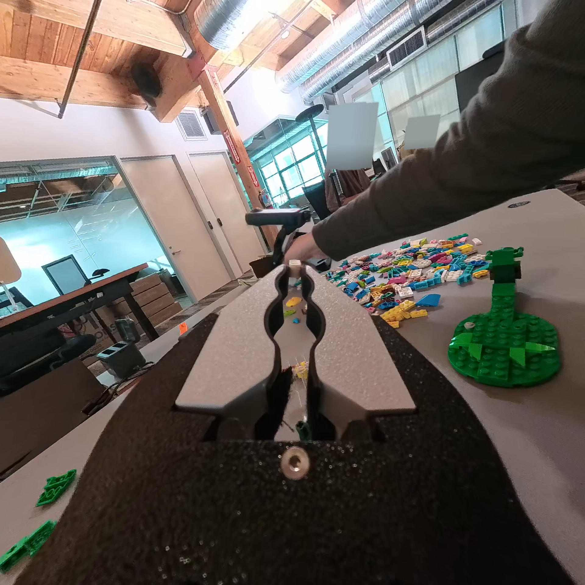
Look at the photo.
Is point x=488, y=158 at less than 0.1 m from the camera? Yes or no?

no

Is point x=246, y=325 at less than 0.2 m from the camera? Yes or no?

yes

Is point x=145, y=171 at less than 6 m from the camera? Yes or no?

yes

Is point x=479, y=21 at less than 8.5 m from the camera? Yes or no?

yes

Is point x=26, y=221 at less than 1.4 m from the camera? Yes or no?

no

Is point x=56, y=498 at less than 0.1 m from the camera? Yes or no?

no

